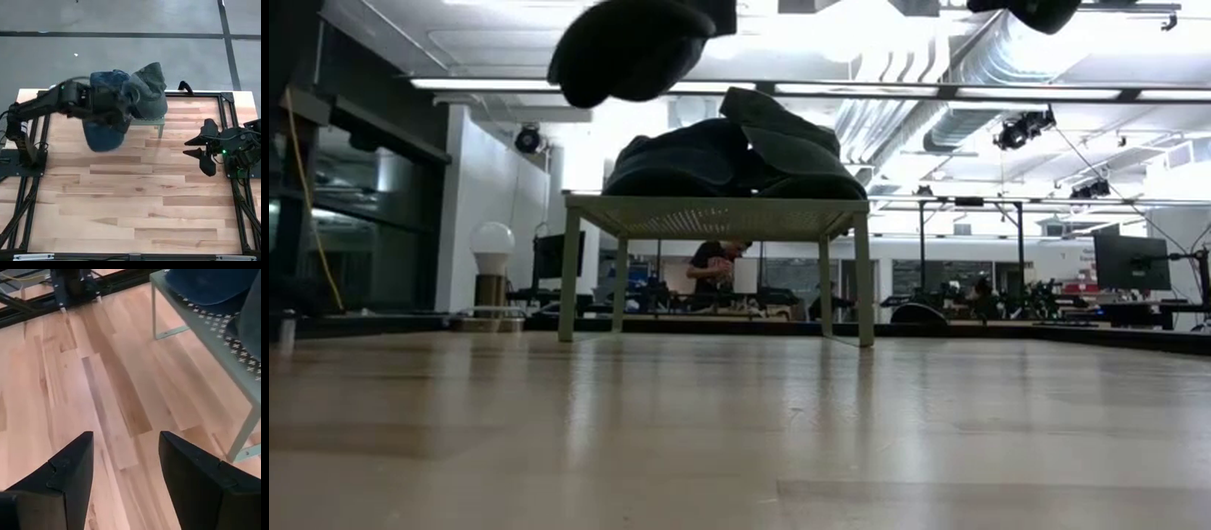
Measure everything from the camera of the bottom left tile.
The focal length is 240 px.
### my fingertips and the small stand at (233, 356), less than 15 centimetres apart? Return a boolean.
False

